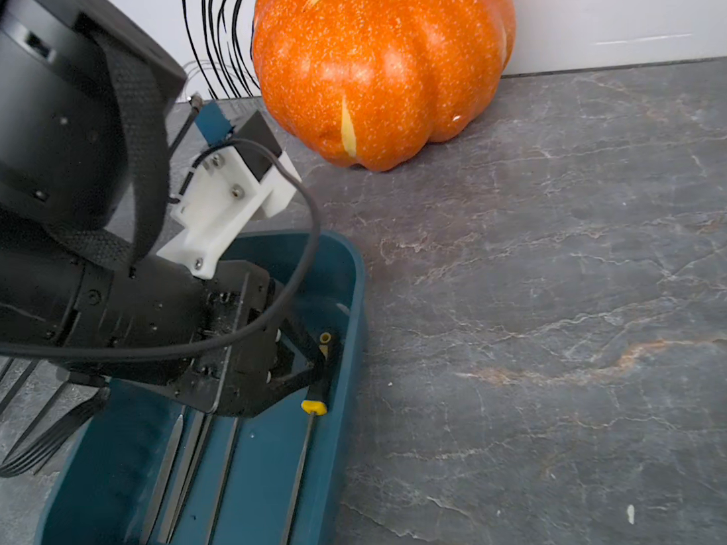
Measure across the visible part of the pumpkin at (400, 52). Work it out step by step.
True span ≈ 21.5 cm
Opposite edges: (251, 52), (511, 52)
Apparent span = 511 - 251 = 260 px
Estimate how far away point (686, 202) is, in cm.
31.4
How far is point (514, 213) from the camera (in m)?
0.356
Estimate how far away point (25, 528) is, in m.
0.330
